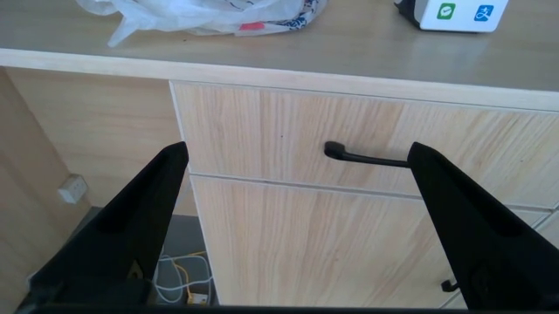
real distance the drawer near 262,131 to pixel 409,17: 25 cm
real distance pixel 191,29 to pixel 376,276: 47 cm
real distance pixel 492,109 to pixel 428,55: 8 cm
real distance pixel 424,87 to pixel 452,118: 5 cm
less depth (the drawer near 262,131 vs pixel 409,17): the drawer near 262,131
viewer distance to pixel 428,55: 30 cm
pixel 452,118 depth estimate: 28 cm
